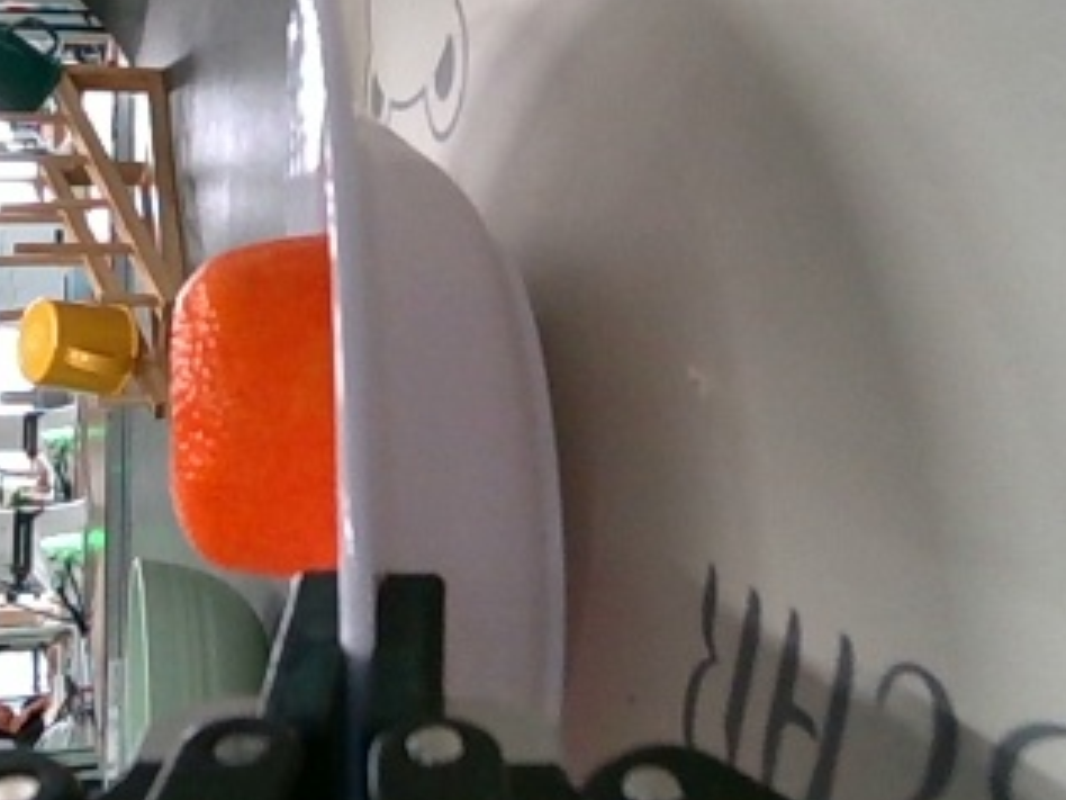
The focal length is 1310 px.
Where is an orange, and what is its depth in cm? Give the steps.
Position in the image: (251, 322)
Edge pixels: (247, 249), (256, 573)
Apparent size = sqrt((256 - 247)**2 + (573 - 249)**2) = 324 px
Actual size ~ 5.5 cm
Depth = focal length * actual size / apparent size = 1310 * 5.5 / 324 = 22.2 cm
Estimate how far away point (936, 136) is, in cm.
13.8
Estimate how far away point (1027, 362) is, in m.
0.124
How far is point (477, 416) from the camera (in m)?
0.176
